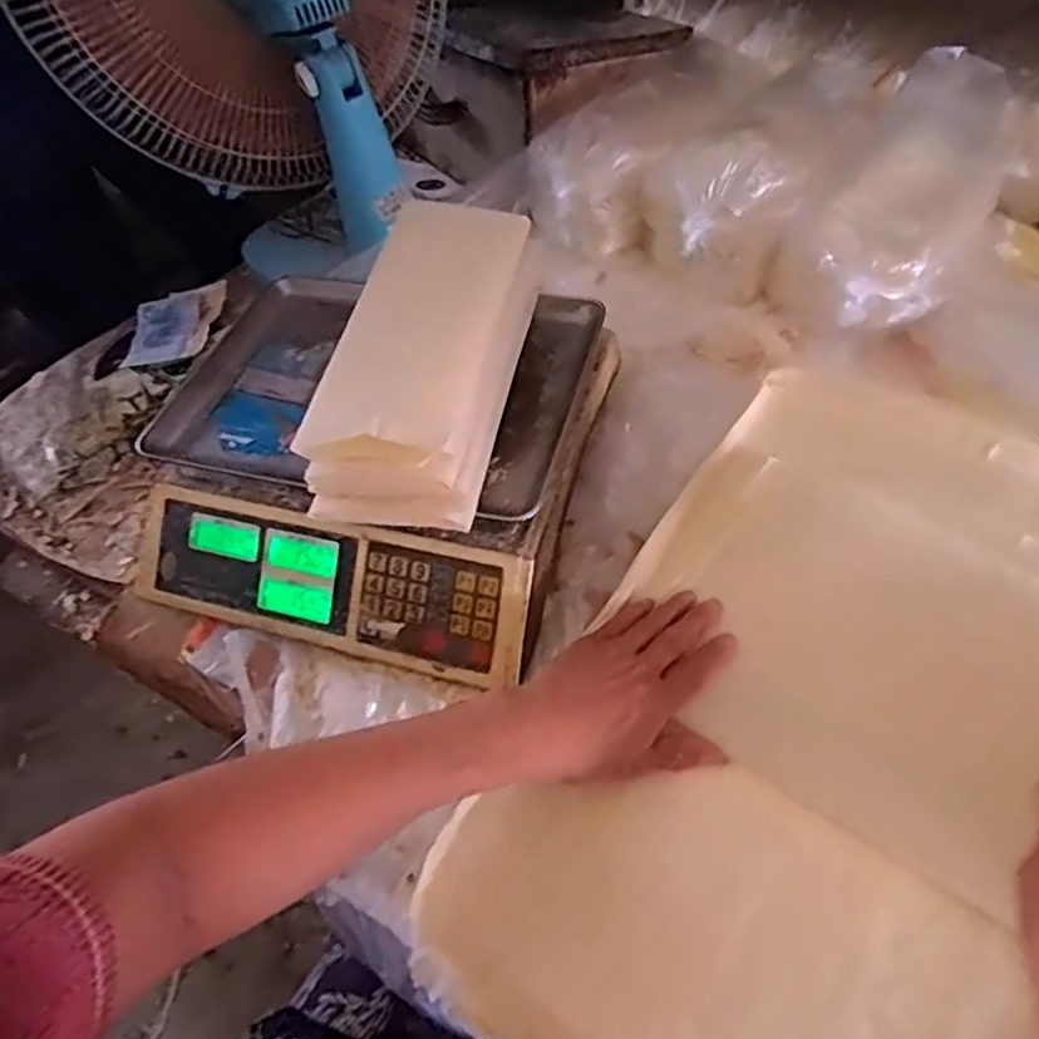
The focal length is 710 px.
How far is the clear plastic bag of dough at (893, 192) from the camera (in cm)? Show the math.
Endpoints: (1000, 68), (803, 326)
Physical size ≈ 32.2 cm
Size in pixels = √((1000 − 803)² + (326 − 68)²) = 325 px
Depth = focal length × physical size ÷ size in pixels = 710 × 32.2 ÷ 325 = 70.3 cm
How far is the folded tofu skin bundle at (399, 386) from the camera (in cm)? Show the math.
Endpoints: (461, 205), (369, 525)
Physical size ≈ 24.7 cm
Size in pixels = √((461 − 369)² + (525 − 205)²) = 333 px
Depth = focal length × physical size ÷ size in pixels = 710 × 24.7 ÷ 333 = 52.7 cm
